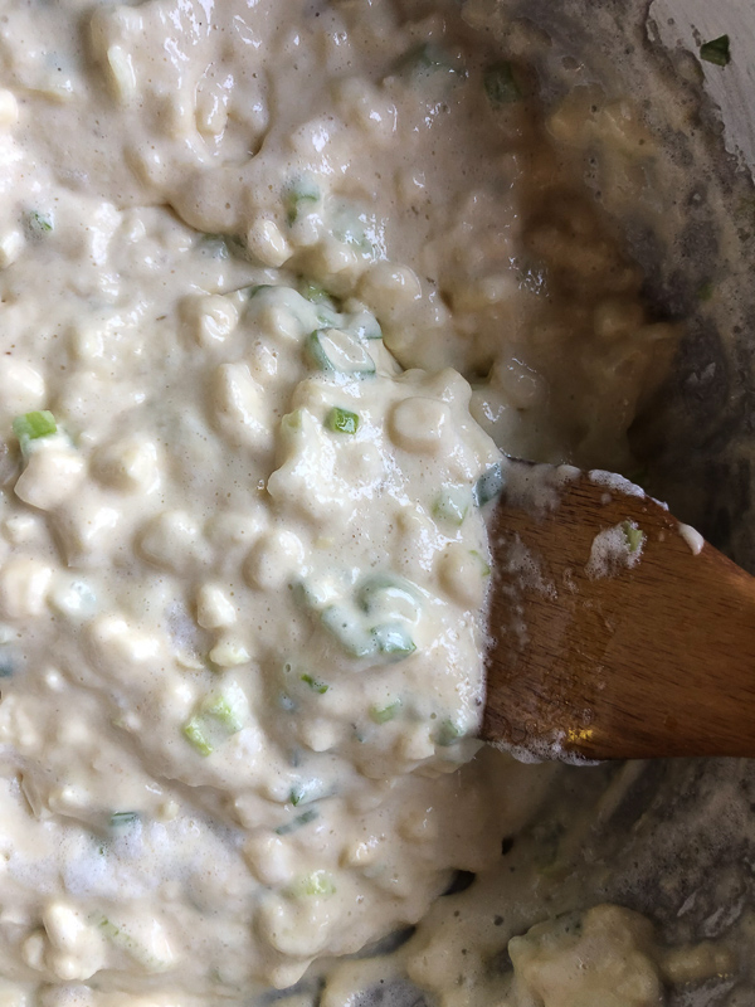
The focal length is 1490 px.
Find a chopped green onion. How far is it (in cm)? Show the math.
Position in the image: (339, 353)
Opposite edges: (308, 339), (374, 370)
Apparent size = sqrt((374 - 308)**2 + (370 - 339)**2) = 73 px
Real size ~ 1.3 cm
Depth = focal length * real size / apparent size = 1490 * 1.3 / 73 = 26.5 cm
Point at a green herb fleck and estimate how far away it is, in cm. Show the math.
Position in the image: (423, 63)
Opposite edges: (394, 67), (448, 59)
Apparent size = sqrt((448 - 394)**2 + (67 - 59)**2) = 55 px
Real size ~ 1.1 cm
Depth = focal length * real size / apparent size = 1490 * 1.1 / 55 = 29.8 cm
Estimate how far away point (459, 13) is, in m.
0.29
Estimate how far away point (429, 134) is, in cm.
29.4
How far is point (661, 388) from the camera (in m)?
0.32
